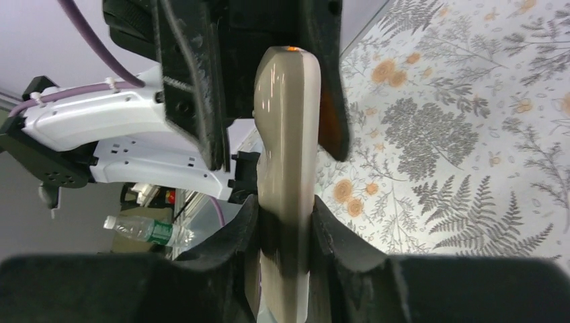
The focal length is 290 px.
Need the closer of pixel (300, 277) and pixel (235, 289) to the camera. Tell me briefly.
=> Pixel (235, 289) is closest.
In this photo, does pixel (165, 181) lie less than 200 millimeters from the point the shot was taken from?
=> No
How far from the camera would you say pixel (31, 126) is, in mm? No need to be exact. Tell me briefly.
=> It's about 316 millimeters away.
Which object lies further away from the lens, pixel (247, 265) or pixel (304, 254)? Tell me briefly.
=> Pixel (304, 254).
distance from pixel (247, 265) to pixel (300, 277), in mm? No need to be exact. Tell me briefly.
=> Close to 45 millimeters.
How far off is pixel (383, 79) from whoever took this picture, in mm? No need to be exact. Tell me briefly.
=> It's about 496 millimeters away.
